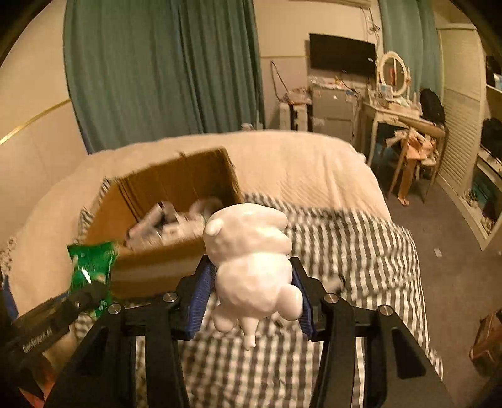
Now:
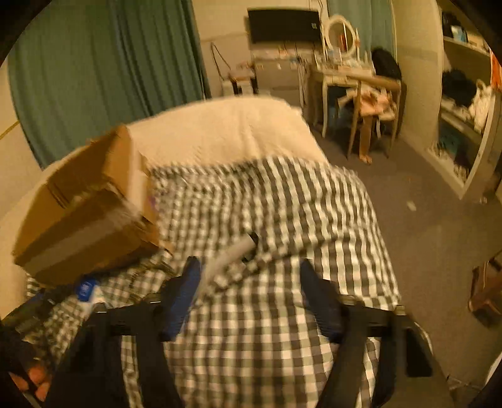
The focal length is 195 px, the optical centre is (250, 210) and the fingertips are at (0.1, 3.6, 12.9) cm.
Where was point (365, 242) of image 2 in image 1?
[413, 290]
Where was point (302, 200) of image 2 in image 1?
[377, 254]
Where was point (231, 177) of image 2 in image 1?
[318, 220]
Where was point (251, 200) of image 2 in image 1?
[338, 246]
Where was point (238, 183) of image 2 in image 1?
[325, 228]
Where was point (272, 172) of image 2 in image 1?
[357, 225]
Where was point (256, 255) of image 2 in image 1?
[342, 293]
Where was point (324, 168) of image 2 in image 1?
[392, 226]
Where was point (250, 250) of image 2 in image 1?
[337, 289]
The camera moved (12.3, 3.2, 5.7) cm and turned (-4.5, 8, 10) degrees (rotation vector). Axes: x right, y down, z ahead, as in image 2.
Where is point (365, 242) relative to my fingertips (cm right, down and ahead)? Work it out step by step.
Same point in image 1: (413, 290)
Lens distortion: too large to triangulate
Depth by eye ≈ 22.6 cm
Right of the camera ≈ 15.4 cm
Down from the camera ≈ 4.3 cm
From the fingertips = (right, down, depth) − fingertips = (15.4, 4.3, 22.6) − (0.1, 3.6, 12.9) = (15.3, 0.7, 9.7) cm
Between the fingers? no
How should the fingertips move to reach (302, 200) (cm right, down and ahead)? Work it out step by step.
Same point in image 1: (377, 254)
Lens distortion: too large to triangulate
Depth by eye ≈ 27.1 cm
Right of the camera ≈ 7.4 cm
Down from the camera ≈ -1.4 cm
From the fingertips = (right, down, depth) − fingertips = (7.4, -1.4, 27.1) − (0.1, 3.6, 12.9) = (7.3, -5.0, 14.2) cm
Between the fingers? no
